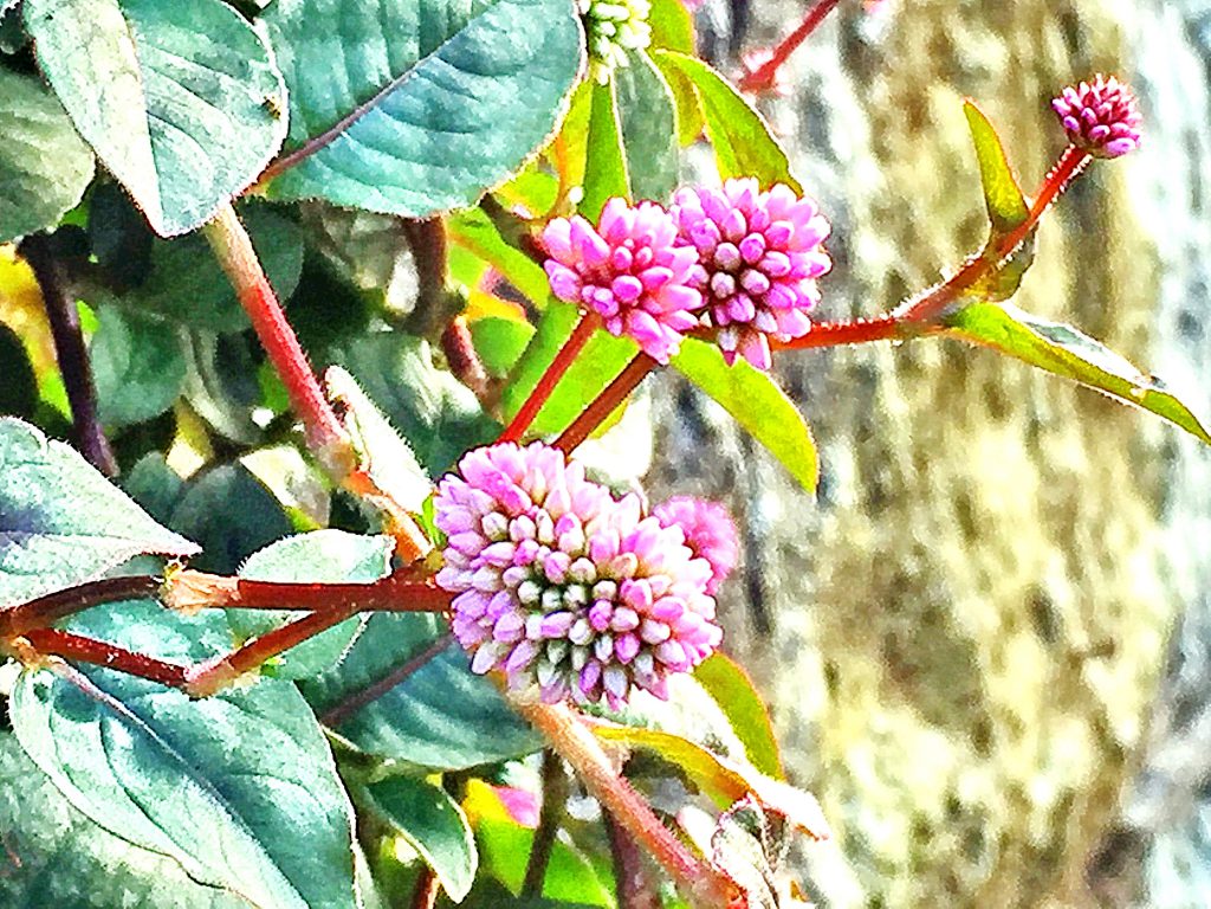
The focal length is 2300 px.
Query: What's the distance to the hairy stem at 304,593 from the camera position in mm? Leave out the unit.
Result: 89
Query: Find the depth of the red stem at 279,341. (Unit: mm) Leave out the unit.
Result: 101
Query: what is distance of the reddish branching stem at 103,655 to the camera
(Unit: mm) Leave out the unit.
Result: 91
Query: I'd like to know the distance between the red stem at 279,341 and the reddish branching stem at 103,655. (Unit: mm) Leave out the unit.
Result: 18
Query: What's the depth of the spot at pixel 50,135 in this frame in mm? Leave out the unit.
Result: 104
Query: Give the depth of the spot at pixel 594,578 relative to the camera. (Unit: mm) Leave out the unit.
Result: 87
